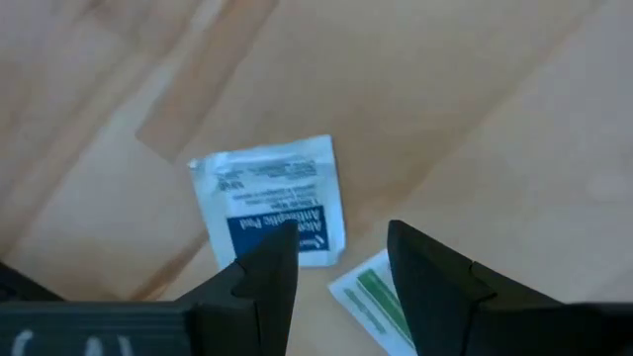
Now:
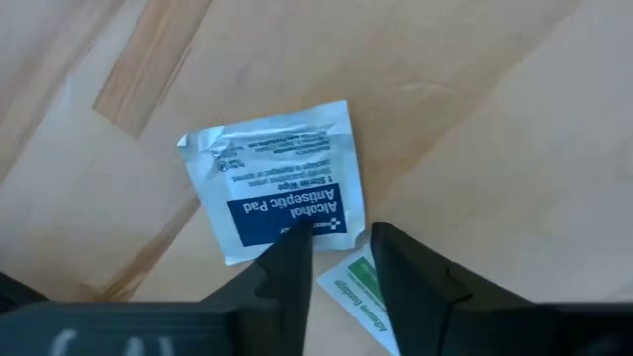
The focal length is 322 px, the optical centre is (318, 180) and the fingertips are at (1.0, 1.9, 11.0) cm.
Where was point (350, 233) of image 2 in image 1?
[332, 250]
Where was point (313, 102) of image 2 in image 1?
[304, 136]
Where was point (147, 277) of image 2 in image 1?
[169, 287]
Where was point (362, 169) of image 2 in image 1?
[342, 195]
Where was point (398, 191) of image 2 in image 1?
[378, 216]
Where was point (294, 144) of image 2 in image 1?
[286, 170]
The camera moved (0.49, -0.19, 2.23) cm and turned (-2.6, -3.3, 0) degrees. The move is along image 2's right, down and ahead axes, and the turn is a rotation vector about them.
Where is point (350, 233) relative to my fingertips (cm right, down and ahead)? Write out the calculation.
Same point in image 1: (332, 250)
Lens distortion: small
With the camera's turn undone = (332, 250) rotated by (2.6, 3.3, 0) degrees = (350, 235)
Disparity in y = 235 - 233 = 2 px, too small to triangulate
Depth by eye ~ 10.8 cm
Right of the camera = (x - centre x) * depth / focal length = (350 - 318) * 10.8 / 322 = 1.1 cm
Down from the camera = (y - centre y) * depth / focal length = (233 - 180) * 10.8 / 322 = 1.8 cm
From the fingertips = (right, down, depth) - fingertips = (1.1, 1.8, 10.8) - (1.0, 1.9, 11.0) = (0.1, -0.1, -0.2) cm
Between the fingers? yes
